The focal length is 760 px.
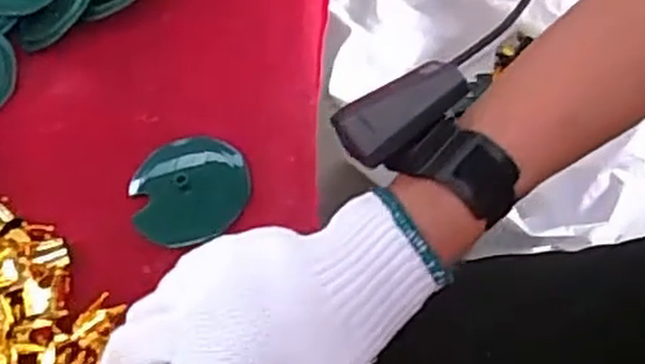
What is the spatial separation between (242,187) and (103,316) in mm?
113

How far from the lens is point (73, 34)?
0.548 m

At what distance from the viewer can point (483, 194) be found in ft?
1.277

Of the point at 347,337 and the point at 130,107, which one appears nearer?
the point at 347,337

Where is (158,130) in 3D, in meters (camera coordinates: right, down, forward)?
(-0.106, -0.033, 0.503)

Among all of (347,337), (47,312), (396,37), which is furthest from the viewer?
(396,37)

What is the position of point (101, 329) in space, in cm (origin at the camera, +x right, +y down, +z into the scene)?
(-12.3, 8.3, 43.4)

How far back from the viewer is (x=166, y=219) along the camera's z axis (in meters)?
0.475

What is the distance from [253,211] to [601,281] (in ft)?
0.858

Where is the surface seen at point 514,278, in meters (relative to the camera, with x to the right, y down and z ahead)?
(0.143, 0.072, 0.559)

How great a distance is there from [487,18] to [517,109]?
0.678 metres

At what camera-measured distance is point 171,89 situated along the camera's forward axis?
0.517 metres

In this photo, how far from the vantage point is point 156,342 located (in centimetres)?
37.0

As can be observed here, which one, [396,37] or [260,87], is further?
[396,37]

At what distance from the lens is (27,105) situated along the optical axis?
21.04 inches

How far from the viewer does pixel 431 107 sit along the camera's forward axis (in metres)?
0.396

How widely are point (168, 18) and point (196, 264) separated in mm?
225

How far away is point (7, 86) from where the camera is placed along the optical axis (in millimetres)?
545

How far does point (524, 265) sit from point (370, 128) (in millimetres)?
223

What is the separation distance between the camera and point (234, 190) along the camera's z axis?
0.485 m

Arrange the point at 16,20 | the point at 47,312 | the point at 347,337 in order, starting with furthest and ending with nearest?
the point at 16,20 > the point at 47,312 > the point at 347,337

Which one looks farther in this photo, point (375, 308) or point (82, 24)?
point (82, 24)

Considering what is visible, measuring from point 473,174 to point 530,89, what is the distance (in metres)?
0.055
